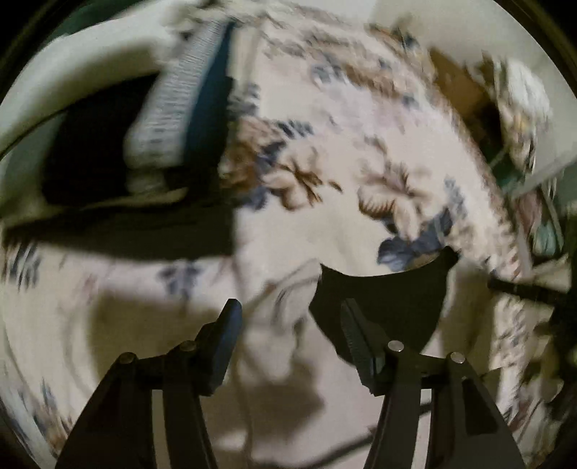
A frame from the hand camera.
(1) depth from camera for the surface at (x=220, y=324)
(Unit: centimetres) Roughly is fine.
Solution: approximately 9 cm
(2) Can you tell how far the surface at (x=470, y=156) is from the camera? (Unit: centimetres) Roughly is fine.
Solution: approximately 33 cm
(3) Estimate the camera's range to the surface at (x=170, y=227). (Unit: centimetres) Roughly is fine.
Solution: approximately 14 cm
(4) Does the surface at (x=263, y=152) appear deeper in the image than the surface at (x=365, y=351)? Write 1 for yes and 0 for no.
Solution: 1
